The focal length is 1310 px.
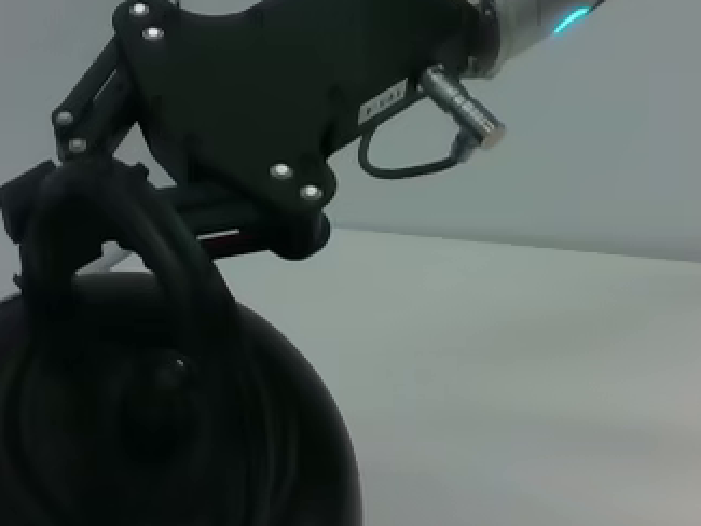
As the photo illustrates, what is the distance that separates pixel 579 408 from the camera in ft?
2.124

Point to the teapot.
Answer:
(119, 509)

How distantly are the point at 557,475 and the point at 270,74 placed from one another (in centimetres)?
29.9

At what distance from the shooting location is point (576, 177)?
87.4 centimetres

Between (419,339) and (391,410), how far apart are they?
3.72 inches

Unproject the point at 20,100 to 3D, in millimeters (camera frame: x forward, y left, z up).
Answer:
(726, 186, 92)

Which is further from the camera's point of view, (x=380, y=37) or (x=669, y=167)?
(x=669, y=167)

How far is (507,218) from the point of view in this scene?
895 mm

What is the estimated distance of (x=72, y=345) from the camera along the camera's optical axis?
0.305 meters

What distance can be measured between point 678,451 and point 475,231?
12.65 inches

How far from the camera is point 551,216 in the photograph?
0.886 m

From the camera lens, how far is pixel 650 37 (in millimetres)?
834

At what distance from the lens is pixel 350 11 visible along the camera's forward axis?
35.8cm

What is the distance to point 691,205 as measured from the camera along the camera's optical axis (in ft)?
2.820

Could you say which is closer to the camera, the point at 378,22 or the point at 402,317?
the point at 378,22

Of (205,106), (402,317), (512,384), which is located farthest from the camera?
(402,317)

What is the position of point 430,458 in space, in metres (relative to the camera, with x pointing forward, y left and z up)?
(0.598, -0.035, -0.086)

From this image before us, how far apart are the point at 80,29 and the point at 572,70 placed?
313 millimetres
